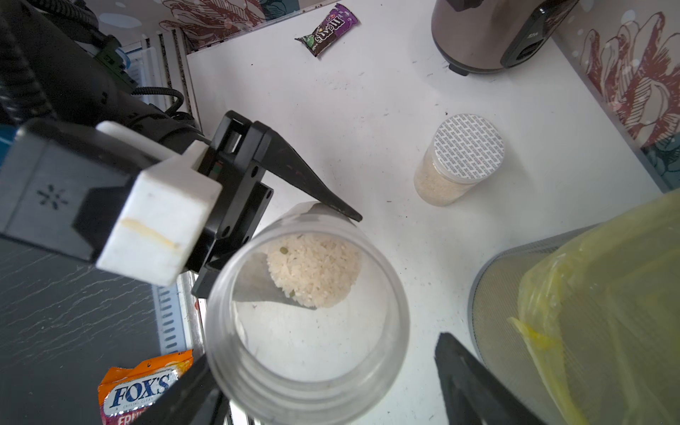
> If you want to line up with the jar @ <466, 151>, is it a left or a right move?
right
> How far does the hand have to reach forward to get level with the jar @ <466, 151>, in millimeters?
about 230 mm
> In the image seen by the wrist camera, must the arm shift upward or downward to aim at the jar @ <466, 151>?
up
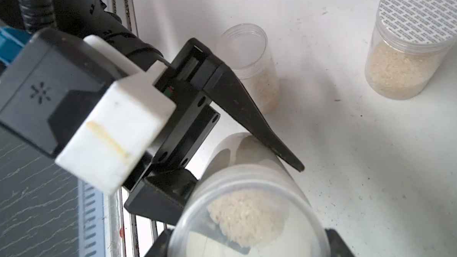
> If you want to line up with the wider jar @ <423, 15>, is it a left or a right move?
right
> How far does the hand have to reach forward to get level with the wider jar @ <423, 15>, in millimeters?
about 211 mm
> In the image seen by the wrist camera, must the arm shift upward or downward to aim at the wider jar @ <423, 15>?
up
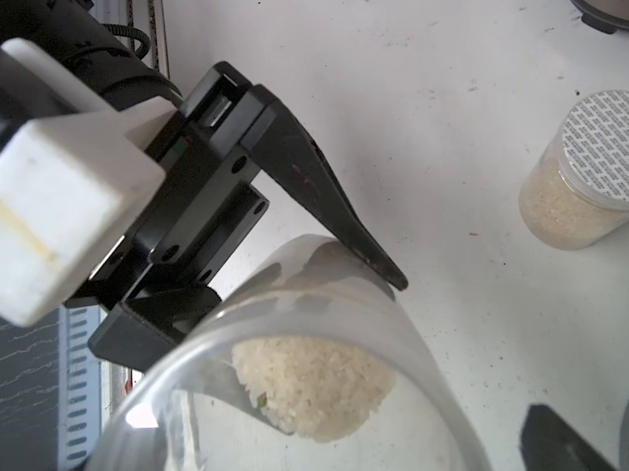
> If you want to line up with the wider jar @ <613, 165>, is it a left or a right move?
right
> How far does the hand have to reach forward to get level with the wider jar @ <613, 165>, in millimeters?
about 199 mm
